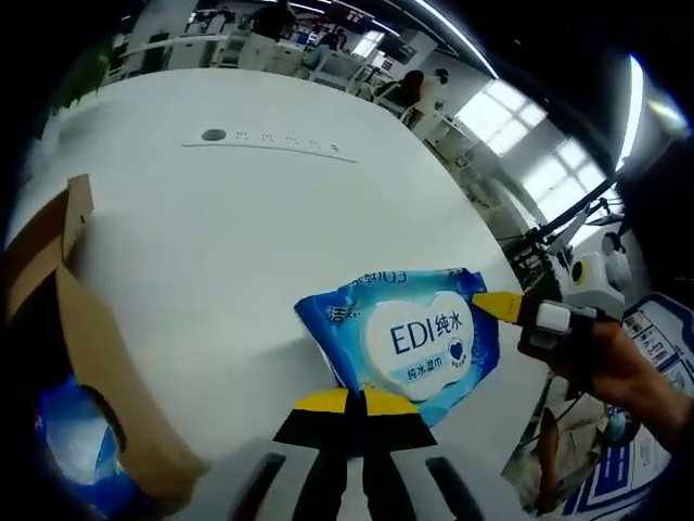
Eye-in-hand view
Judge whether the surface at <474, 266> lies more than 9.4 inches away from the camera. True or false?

true

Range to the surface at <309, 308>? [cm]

11.6

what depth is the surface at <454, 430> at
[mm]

203

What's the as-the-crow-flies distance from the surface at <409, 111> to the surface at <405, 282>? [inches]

117.3

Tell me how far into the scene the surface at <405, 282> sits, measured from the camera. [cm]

15.0

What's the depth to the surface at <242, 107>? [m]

0.308

